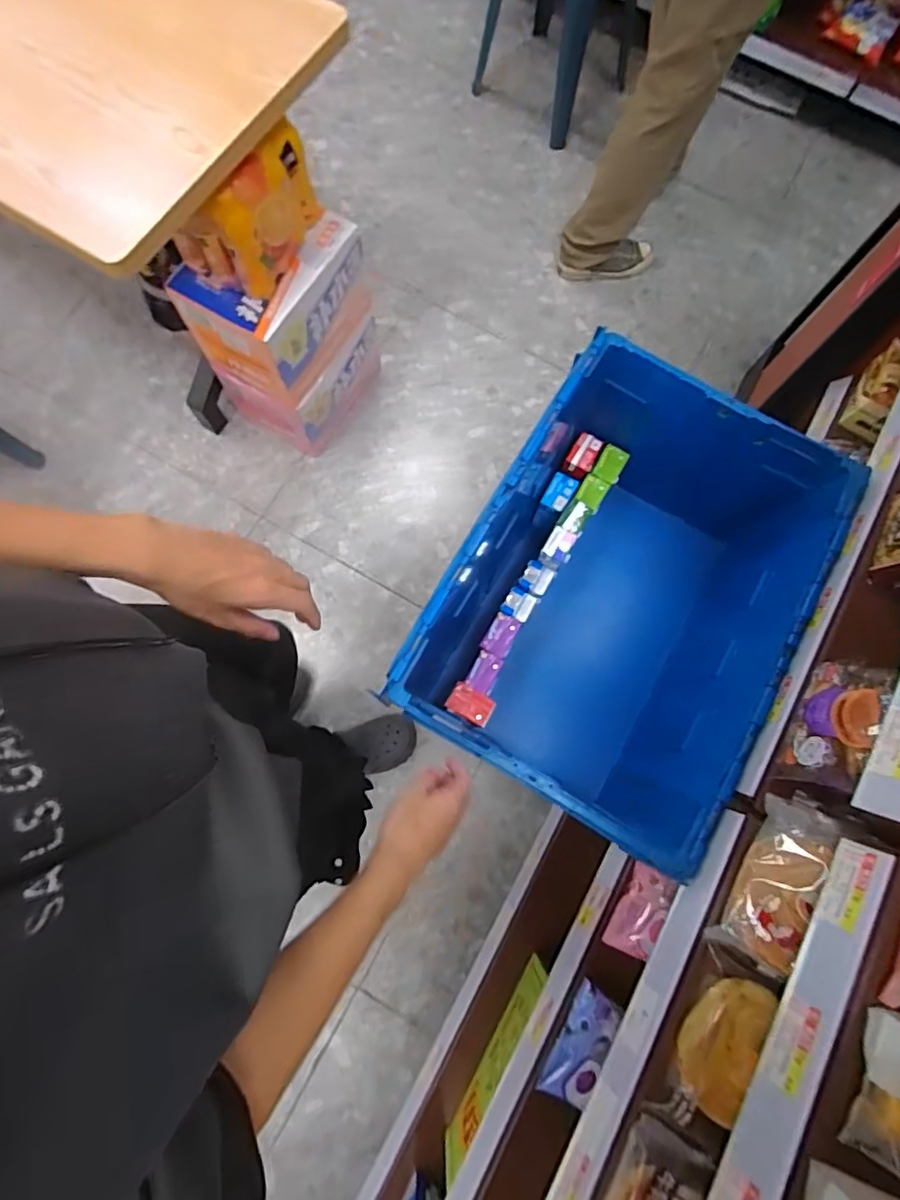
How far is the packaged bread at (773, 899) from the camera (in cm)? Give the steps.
Endpoints: (812, 803), (743, 962)
Real size ≈ 17.9 cm
Size in pixels = √((812 − 743)² + (962 − 803)²) = 173 px
Focal length ≈ 590 px
Depth = focal length × real size ÷ size in pixels = 590 × 17.9 ÷ 173 = 61.0 cm
